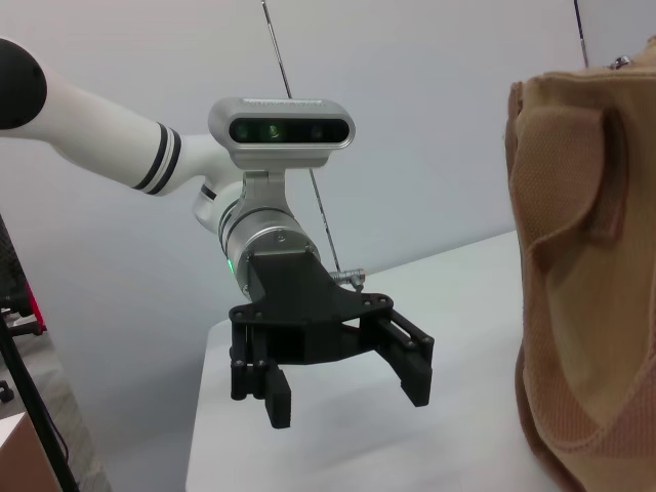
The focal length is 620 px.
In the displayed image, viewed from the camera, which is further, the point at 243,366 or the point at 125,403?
the point at 125,403

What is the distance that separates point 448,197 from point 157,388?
1.575 ft

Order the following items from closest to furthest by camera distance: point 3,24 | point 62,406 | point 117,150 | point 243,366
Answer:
1. point 243,366
2. point 117,150
3. point 3,24
4. point 62,406

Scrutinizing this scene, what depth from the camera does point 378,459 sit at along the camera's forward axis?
424mm

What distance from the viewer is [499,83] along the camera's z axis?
84.4 centimetres

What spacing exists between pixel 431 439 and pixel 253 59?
1.781ft

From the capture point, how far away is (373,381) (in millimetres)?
538

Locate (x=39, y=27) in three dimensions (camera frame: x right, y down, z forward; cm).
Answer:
(-35.3, -26.3, 74.8)

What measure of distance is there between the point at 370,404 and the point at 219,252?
1.301 feet

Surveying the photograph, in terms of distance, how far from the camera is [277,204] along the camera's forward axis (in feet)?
1.584

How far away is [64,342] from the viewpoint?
0.830 metres

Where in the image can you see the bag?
(584, 257)

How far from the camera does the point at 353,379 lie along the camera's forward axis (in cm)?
55.3

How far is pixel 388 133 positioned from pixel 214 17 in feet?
0.866

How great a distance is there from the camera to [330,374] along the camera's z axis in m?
0.575

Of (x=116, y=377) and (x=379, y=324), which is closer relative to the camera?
(x=379, y=324)

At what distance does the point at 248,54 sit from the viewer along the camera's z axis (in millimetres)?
788

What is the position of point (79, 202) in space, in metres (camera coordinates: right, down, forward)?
(-0.325, -0.057, 0.795)
